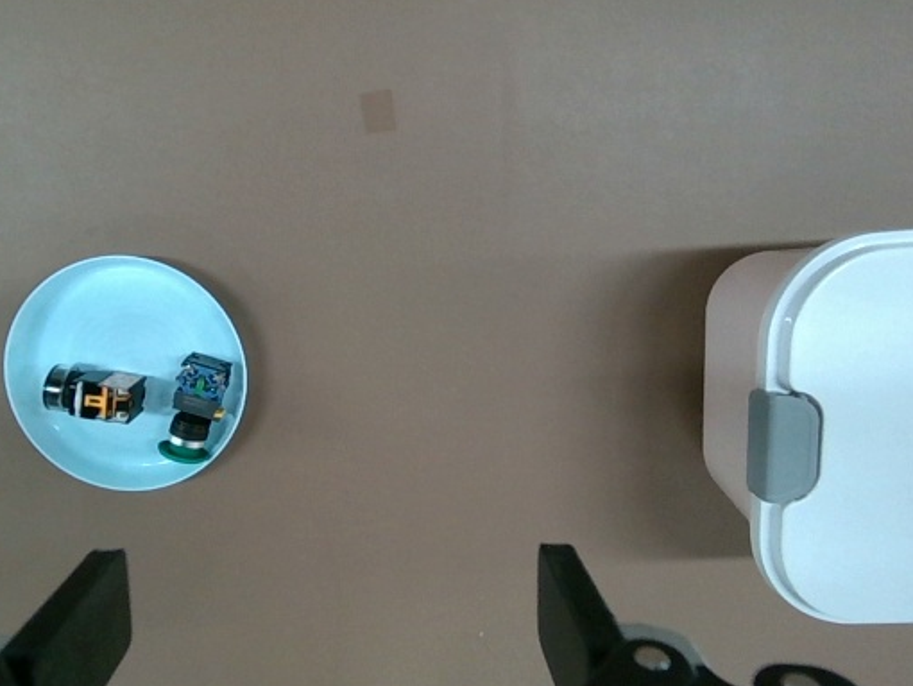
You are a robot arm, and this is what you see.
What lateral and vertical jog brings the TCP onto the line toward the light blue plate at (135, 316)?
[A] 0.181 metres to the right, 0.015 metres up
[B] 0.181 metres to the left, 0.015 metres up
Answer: [B] 0.181 metres to the left, 0.015 metres up
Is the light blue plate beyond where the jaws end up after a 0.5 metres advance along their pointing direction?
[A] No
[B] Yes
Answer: [A] No
